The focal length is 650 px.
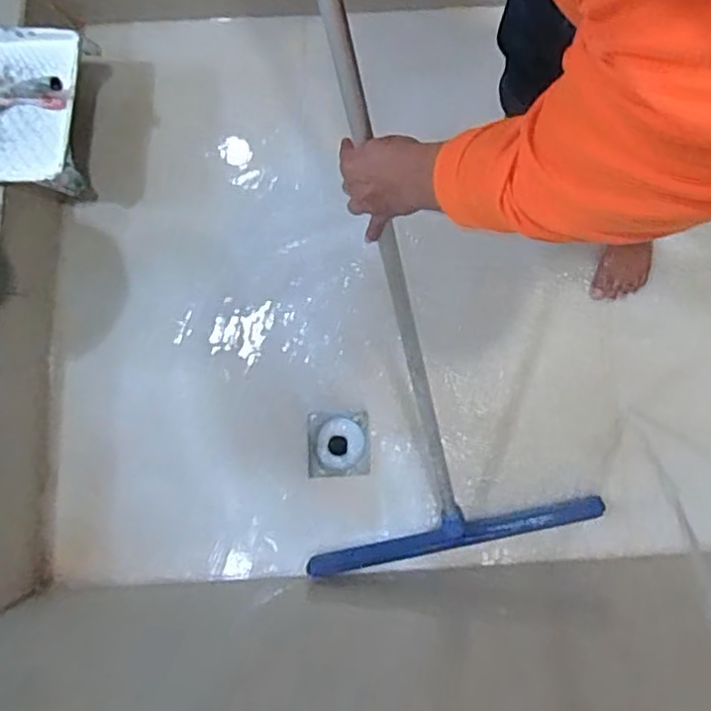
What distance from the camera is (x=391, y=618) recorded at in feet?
4.129

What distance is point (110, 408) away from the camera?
1.417 m

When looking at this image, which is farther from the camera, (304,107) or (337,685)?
(304,107)

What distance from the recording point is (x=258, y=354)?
1.394m

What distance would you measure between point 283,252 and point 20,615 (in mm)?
776

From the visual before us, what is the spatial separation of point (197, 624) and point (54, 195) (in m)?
0.867

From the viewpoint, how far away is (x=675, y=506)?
124.1 centimetres

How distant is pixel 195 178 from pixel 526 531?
3.305 ft

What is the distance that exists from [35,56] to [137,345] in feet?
1.924

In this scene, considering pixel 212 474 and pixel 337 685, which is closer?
pixel 337 685

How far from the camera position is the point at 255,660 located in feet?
4.187

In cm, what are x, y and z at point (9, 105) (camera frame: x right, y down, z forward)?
(-63.9, -48.0, 124.6)

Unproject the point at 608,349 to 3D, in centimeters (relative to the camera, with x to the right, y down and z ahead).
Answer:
(51.4, -1.8, 126.2)

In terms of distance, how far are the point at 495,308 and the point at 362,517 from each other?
0.471 metres

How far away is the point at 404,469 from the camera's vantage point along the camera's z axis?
131.6 centimetres

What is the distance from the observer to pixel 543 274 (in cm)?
126.0

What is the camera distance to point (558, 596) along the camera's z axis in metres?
1.178

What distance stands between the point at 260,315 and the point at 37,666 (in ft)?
2.188

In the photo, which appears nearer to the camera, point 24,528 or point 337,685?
point 337,685

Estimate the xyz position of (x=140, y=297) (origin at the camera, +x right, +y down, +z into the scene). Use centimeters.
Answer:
(-43.6, -13.8, 142.9)

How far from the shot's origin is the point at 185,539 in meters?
1.378
